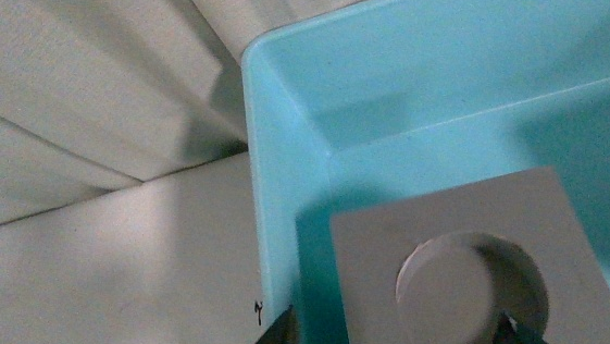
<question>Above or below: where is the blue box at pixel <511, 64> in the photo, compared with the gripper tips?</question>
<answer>above</answer>
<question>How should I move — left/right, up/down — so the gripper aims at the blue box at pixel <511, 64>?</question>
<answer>right 81 mm, up 26 mm</answer>
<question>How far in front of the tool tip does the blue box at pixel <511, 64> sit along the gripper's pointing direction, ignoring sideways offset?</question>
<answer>171 mm</answer>
